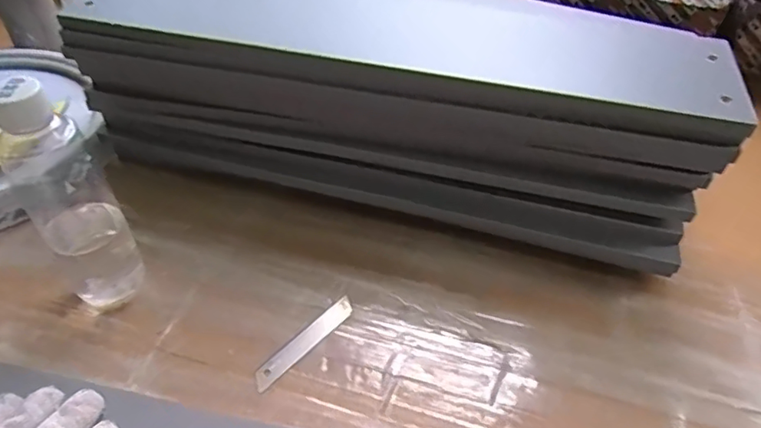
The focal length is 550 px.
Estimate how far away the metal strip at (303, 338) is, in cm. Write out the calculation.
Endpoints: (256, 384), (350, 302)
True size ≈ 9.7 cm
Size in pixels = √((350 - 256)² + (384 - 302)²) = 125 px
Depth = focal length · true size / size in pixels = 550 · 9.7 / 125 = 42.7 cm
